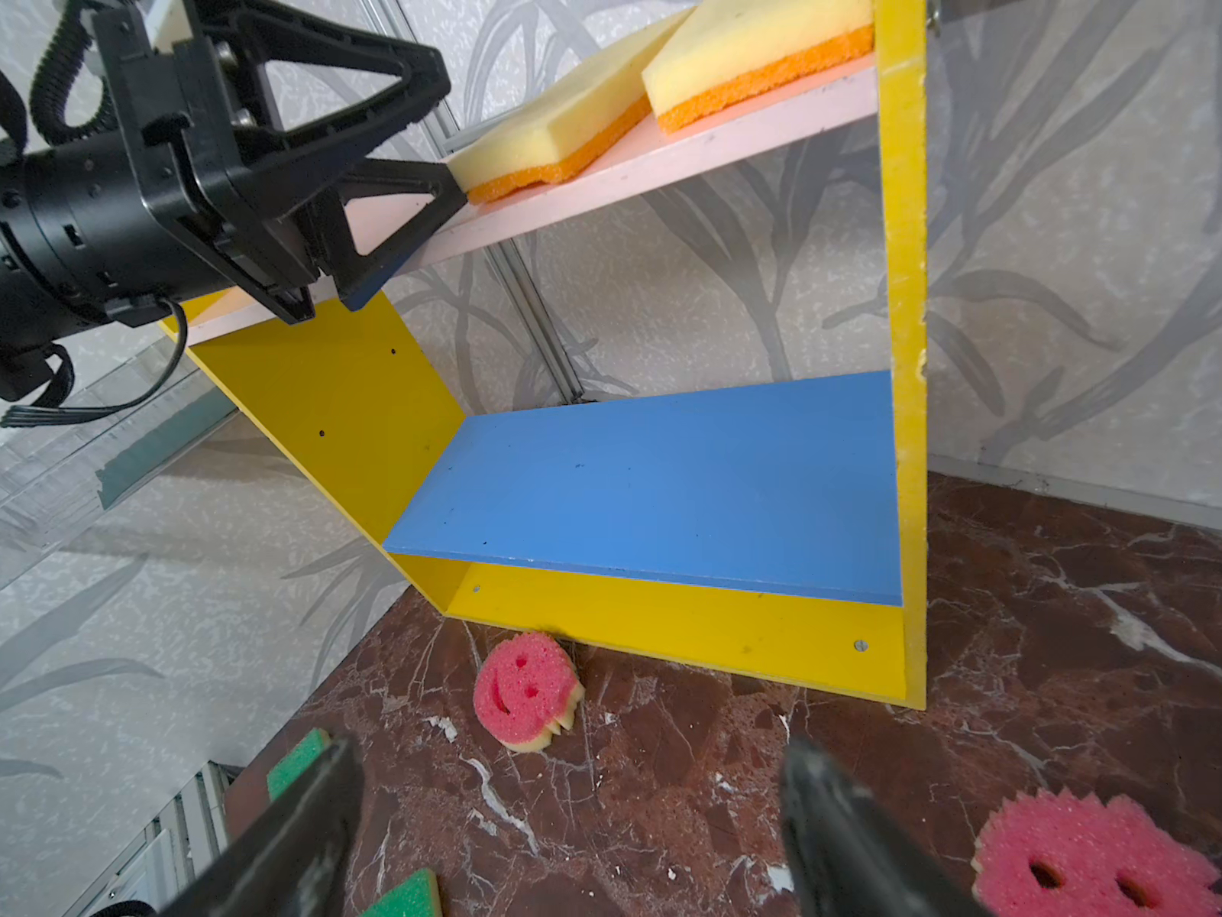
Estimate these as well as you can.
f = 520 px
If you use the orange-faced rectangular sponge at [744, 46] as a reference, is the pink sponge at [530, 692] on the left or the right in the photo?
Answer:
left
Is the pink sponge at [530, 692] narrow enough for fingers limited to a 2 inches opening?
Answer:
no
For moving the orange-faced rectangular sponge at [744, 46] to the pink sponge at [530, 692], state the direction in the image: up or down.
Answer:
down
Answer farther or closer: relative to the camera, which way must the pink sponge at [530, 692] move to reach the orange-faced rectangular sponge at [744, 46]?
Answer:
closer
